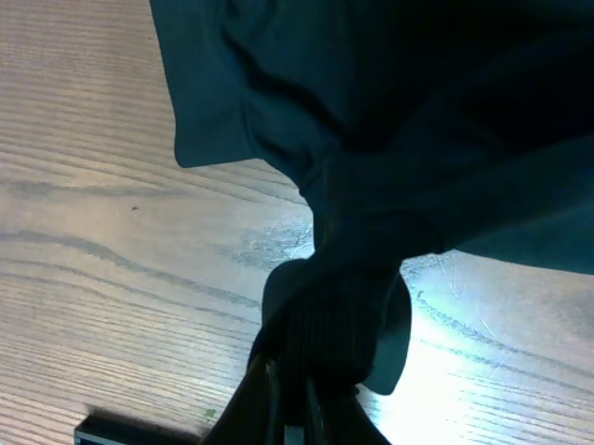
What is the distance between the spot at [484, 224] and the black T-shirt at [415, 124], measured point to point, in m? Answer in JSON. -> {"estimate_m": 0.069}
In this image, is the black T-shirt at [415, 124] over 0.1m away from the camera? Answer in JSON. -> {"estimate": true}
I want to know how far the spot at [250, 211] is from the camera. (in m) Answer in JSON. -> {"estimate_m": 0.280}
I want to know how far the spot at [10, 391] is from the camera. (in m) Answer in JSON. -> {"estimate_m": 0.361}
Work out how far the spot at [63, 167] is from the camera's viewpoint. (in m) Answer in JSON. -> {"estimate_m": 0.304}
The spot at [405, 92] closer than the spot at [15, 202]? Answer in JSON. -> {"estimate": true}
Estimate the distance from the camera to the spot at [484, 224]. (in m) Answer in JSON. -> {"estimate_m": 0.224}
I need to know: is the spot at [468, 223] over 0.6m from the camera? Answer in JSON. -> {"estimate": false}
